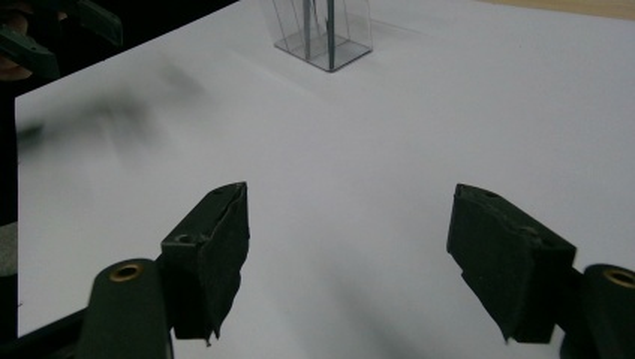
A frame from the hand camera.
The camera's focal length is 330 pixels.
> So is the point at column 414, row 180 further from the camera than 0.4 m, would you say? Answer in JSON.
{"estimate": false}
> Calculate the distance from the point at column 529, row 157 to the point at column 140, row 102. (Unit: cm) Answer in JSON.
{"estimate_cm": 39}
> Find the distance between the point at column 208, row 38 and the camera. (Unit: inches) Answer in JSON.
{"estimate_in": 19}
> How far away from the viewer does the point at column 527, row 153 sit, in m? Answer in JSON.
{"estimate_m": 0.20}
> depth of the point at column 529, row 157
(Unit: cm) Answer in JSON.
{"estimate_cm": 20}
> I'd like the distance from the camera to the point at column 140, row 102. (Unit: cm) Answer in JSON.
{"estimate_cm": 38}
